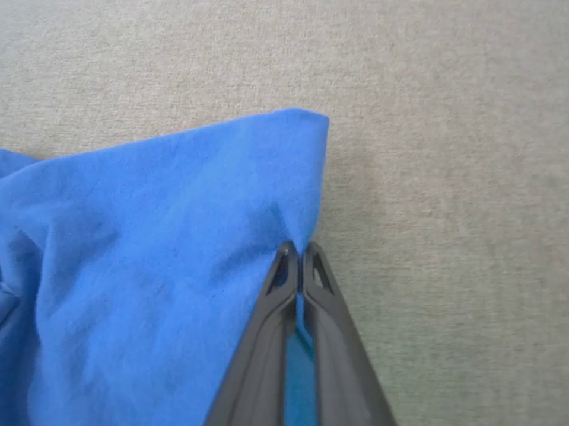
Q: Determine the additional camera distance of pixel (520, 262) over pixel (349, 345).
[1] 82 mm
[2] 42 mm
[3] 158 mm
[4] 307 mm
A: 1
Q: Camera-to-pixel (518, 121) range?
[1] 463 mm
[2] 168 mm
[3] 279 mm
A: 2
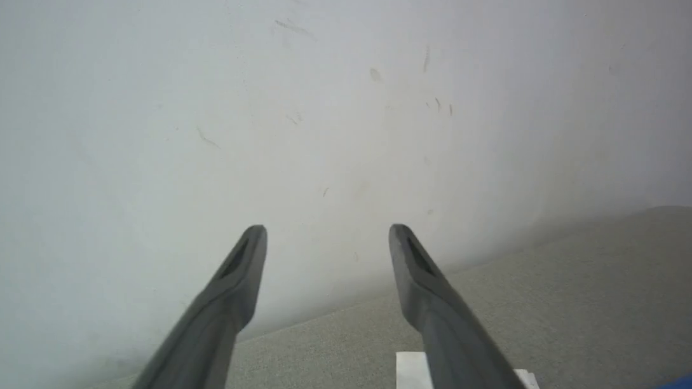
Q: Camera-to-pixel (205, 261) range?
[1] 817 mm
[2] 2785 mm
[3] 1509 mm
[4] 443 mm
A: 4
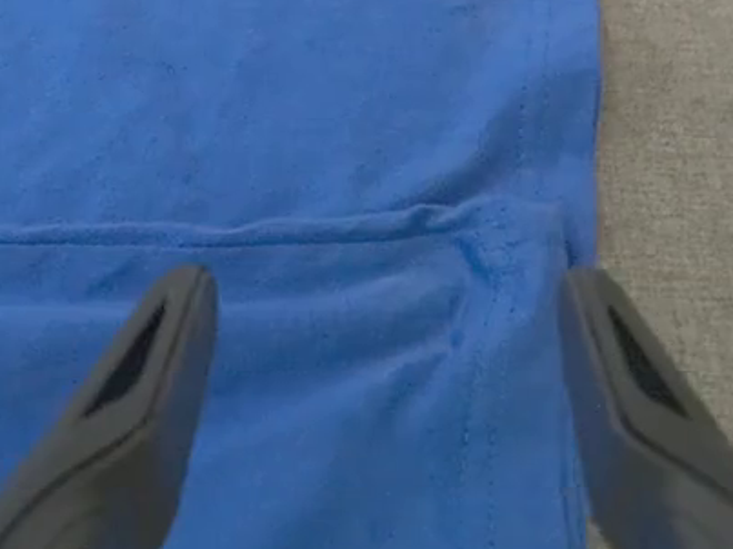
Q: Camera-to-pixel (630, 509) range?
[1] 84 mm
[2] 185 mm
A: 1
